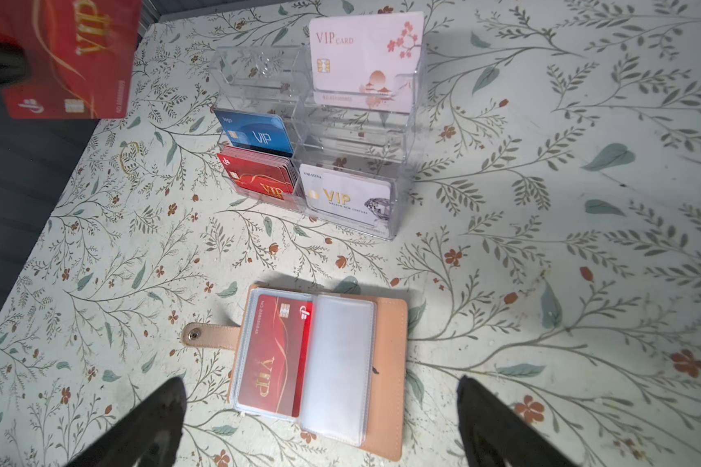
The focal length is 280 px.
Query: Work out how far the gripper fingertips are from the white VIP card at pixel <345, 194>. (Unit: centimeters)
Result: roughly 17.1 cm
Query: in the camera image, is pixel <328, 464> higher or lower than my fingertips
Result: lower
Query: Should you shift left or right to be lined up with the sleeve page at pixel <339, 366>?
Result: right
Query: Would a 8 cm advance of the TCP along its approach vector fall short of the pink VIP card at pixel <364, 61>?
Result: yes
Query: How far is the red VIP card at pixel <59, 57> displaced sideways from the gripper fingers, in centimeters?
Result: left 12.2 cm
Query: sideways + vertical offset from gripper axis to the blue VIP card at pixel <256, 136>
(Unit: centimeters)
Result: left 6.2 cm and up 4.7 cm
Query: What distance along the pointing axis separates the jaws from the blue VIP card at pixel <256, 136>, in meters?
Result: roughly 0.228 m
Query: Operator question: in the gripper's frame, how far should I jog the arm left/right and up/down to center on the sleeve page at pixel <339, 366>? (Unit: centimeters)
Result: right 1.5 cm and down 9.4 cm
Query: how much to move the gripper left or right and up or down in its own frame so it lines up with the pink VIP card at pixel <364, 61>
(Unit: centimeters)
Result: right 3.4 cm and up 10.4 cm
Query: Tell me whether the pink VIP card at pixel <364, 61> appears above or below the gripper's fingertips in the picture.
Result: above
